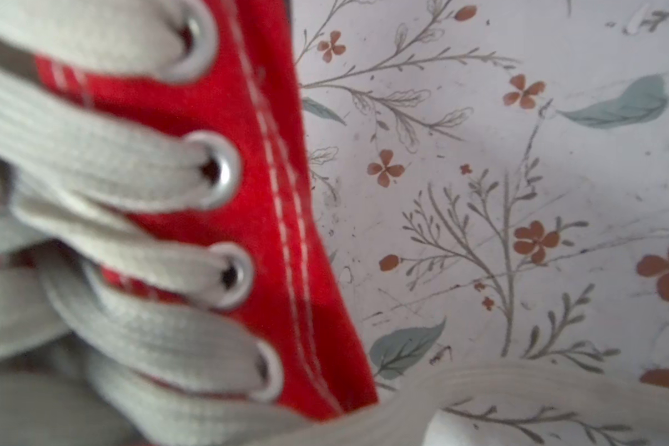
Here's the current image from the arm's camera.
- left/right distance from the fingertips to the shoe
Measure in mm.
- Measured left/right from the fingertips, the shoe sits 32mm left.
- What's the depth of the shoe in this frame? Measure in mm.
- The range from the camera to the shoe is 48mm.
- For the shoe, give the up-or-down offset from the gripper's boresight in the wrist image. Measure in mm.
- In tool coordinates, the vertical delta from the gripper's pointing axis to the shoe is 79mm up.
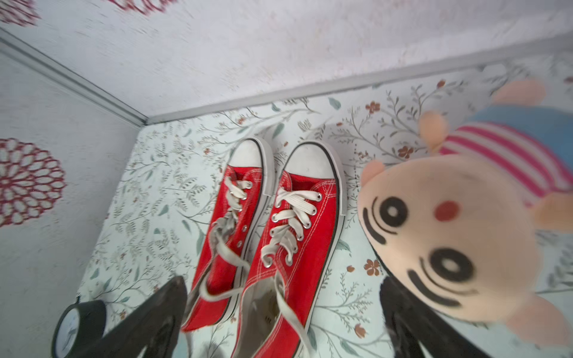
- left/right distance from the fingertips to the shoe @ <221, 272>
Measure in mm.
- Measured left/right from the fingertips, the shoe @ <221, 272> sits 77mm left.
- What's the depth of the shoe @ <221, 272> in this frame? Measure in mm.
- The range from the camera to the shoe @ <221, 272> is 242mm.
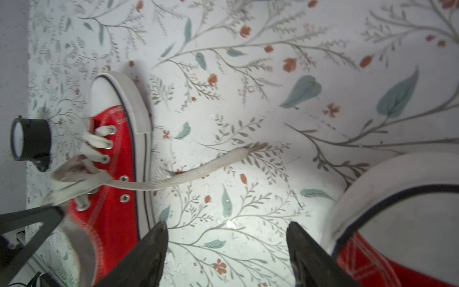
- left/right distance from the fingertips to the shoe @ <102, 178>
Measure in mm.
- Measured left/right from the fingertips, the shoe @ <102, 178> sits 128mm left.
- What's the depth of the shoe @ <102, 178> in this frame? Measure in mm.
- The range from the camera to the shoe @ <102, 178> is 163mm.
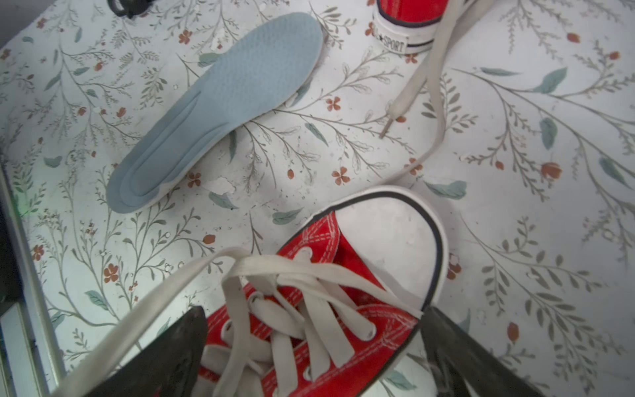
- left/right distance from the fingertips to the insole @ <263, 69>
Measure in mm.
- Measured left/right from the fingertips, the insole @ <263, 69> sits 51mm left.
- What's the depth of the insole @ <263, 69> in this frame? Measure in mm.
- The range from the camera to the insole @ <263, 69> is 213mm.
